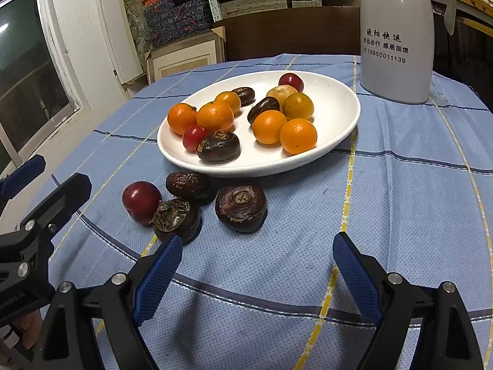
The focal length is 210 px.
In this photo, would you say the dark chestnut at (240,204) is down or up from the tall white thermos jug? Down.
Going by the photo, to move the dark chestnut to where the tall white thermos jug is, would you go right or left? Right.
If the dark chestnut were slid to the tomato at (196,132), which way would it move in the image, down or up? Up.
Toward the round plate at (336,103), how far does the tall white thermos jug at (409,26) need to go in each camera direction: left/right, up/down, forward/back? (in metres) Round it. Left by 0.11 m, then down by 0.12 m, then forward by 0.07 m.
